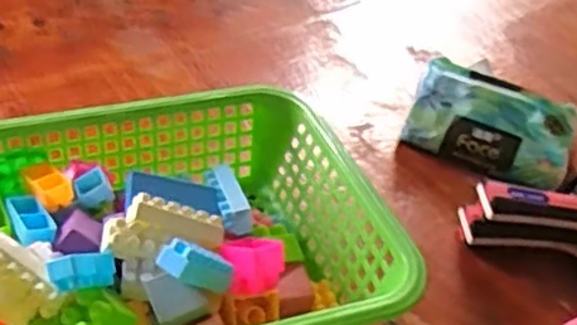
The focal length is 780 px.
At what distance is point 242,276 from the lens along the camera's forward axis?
48.3 centimetres

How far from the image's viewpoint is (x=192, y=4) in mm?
827

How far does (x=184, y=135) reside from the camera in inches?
22.62

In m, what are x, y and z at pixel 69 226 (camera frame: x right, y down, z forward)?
(-0.136, 0.039, 0.479)

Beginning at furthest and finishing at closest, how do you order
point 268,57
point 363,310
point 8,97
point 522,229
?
1. point 268,57
2. point 8,97
3. point 522,229
4. point 363,310

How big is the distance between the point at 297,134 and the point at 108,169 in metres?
0.14

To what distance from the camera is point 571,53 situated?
85.7 cm

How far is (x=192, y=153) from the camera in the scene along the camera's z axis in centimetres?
58.4

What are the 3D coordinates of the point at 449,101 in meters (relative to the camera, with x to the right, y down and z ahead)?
(0.135, -0.052, 0.670)

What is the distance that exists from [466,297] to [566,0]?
1.728 ft

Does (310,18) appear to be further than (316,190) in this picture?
Yes

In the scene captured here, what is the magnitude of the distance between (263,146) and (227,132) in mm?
32

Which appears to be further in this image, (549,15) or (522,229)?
(549,15)

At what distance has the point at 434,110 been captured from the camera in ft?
2.21

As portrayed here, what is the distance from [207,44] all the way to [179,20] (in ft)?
0.16

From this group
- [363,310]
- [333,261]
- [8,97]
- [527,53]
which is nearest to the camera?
[363,310]

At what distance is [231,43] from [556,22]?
39.3 cm

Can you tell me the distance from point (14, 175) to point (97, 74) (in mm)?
204

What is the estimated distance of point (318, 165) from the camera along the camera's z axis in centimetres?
56.9

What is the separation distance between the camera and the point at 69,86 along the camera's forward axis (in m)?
0.68

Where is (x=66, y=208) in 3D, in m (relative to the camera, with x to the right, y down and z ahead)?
(-0.145, 0.030, 0.500)

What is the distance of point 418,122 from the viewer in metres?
0.68
